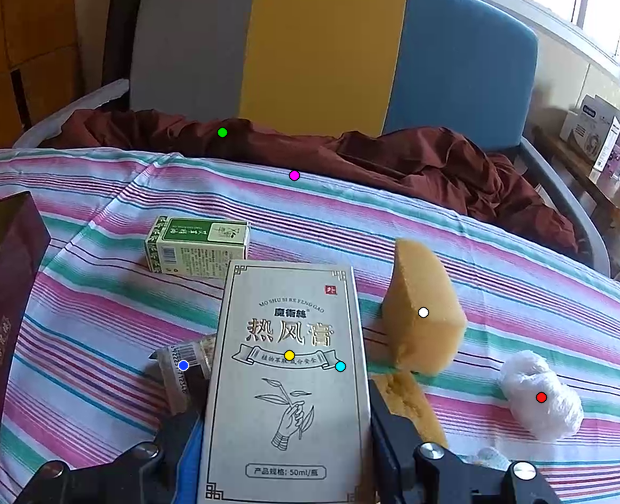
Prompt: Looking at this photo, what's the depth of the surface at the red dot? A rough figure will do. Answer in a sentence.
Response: In this image, the depth of the surface at the red dot is roughly 160 millimetres.

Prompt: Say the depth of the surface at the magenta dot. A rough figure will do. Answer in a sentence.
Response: The camera sees the surface at the magenta dot at a depth of 357 millimetres.

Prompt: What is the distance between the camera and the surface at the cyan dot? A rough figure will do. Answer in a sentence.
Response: The surface at the cyan dot appears at a camera distance of 104 millimetres.

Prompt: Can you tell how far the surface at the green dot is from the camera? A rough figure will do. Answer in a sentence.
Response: Looking through the camera, the surface at the green dot is about 372 millimetres away.

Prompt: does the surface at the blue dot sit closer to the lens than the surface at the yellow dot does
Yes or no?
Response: no

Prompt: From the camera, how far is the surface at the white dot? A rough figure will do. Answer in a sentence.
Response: The surface at the white dot sits 168 millimetres from the camera.

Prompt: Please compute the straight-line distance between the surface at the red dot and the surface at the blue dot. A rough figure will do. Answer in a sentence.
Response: The vector from the surface at the red dot to the surface at the blue dot has a length of 223 millimetres.

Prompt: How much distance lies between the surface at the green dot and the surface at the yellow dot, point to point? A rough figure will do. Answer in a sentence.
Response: As the crow flies, the surface at the green dot to the surface at the yellow dot is 337 millimetres.

